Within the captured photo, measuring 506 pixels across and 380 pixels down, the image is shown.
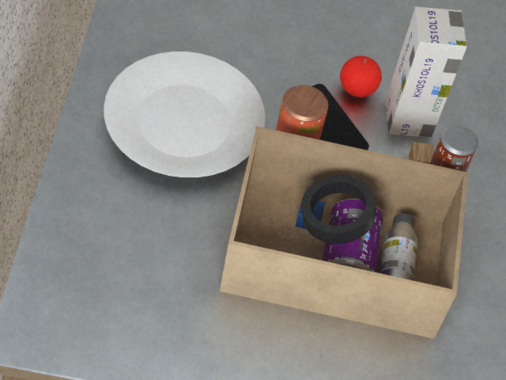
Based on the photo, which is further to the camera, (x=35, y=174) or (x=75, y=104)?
(x=35, y=174)

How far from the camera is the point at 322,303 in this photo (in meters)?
1.606

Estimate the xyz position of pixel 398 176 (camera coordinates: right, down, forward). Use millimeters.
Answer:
(204, -19, 1672)

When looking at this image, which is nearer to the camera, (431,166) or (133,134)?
(431,166)

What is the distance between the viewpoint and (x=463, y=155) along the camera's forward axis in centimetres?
165.1

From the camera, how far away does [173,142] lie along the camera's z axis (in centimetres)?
176.2

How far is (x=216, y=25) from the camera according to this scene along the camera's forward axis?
1.914 m

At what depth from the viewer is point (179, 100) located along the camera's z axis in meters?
1.810

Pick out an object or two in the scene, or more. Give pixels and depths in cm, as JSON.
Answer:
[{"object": "plate", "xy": [183, 114], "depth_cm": 179.6}]

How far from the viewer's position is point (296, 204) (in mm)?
1725

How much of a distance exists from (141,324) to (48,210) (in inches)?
8.73

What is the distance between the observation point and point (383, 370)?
1588mm

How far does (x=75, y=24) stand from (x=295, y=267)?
114.8cm

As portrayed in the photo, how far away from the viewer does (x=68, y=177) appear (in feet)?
5.607

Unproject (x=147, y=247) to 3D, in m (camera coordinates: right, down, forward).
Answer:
(-0.147, 0.080, 1.657)

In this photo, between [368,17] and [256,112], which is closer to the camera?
[256,112]

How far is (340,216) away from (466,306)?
218 mm

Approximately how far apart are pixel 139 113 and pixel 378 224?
404mm
